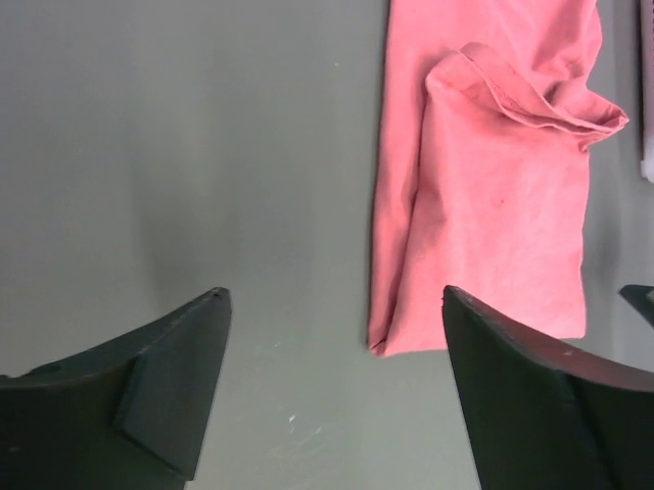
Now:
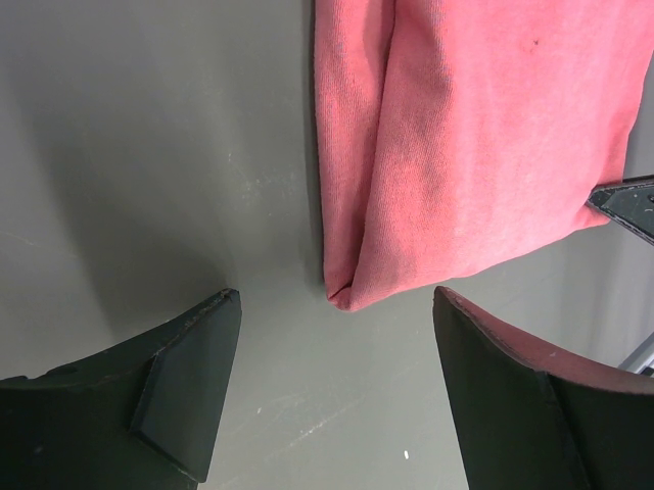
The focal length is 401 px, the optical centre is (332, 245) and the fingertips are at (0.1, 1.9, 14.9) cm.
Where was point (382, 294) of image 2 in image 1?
[406, 345]
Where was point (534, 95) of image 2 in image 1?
[503, 231]
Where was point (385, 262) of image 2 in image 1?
[409, 321]
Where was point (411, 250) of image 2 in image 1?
[425, 315]
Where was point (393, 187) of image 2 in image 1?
[416, 273]
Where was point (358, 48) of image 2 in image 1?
[398, 198]
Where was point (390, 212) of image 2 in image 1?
[413, 289]
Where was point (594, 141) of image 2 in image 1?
[556, 269]
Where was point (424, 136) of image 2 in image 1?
[434, 246]
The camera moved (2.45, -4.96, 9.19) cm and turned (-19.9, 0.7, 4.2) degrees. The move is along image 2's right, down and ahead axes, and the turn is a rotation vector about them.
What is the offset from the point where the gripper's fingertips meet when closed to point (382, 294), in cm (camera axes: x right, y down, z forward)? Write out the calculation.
Match in image 1: (406, 345)
Lens distortion: small
Corrected for the turn = (406, 345) rotated by (19.9, -0.7, -4.2) degrees = (401, 198)
Shift in y = 198 - 294 = -96 px
Pixels from centre = 198 - 245 = -47 px
Depth = (focal length * move down - pixels from centre * move ahead) / shift = (401 * (-4.96) - (-47) * 9.19) / (-96) = (-1988.96 - (-431.93)) / (-96) = -1557.03 / (-96) = 16.2 cm
Right of the camera = (x - centre x) * depth / focal length = (382 - 332) * 16.2 / 401 = 2.0 cm
Down from the camera = (y - centre y) * depth / focal length = (294 - 245) * 16.2 / 401 = 2.0 cm
From the fingertips = (right, down, depth) - fingertips = (2.0, 2.0, 16.2) - (0.1, 1.9, 14.9) = (1.9, 0.1, 1.3) cm
Would the fingertips close on that exact spot? maybe
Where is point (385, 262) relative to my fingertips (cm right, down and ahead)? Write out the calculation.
Match in image 1: (409, 321)
Lens distortion: small
Corrected for the turn = (409, 321) rotated by (19.9, -0.7, -4.2) degrees = (404, 175)
Shift in y = 175 - 262 = -87 px
Pixels from centre = 175 - 245 = -70 px
Depth = (focal length * move down - pixels from centre * move ahead) / shift = (401 * (-4.96) - (-70) * 9.19) / (-87) = (-1988.96 - (-643.3)) / (-87) = -1345.66 / (-87) = 15.5 cm
Right of the camera = (x - centre x) * depth / focal length = (385 - 332) * 15.5 / 401 = 2.0 cm
Down from the camera = (y - centre y) * depth / focal length = (262 - 245) * 15.5 / 401 = 0.7 cm
From the fingertips = (right, down, depth) - fingertips = (2.0, 0.7, 15.5) - (0.1, 1.9, 14.9) = (1.9, -1.2, 0.6) cm
Would the fingertips close on that exact spot? maybe
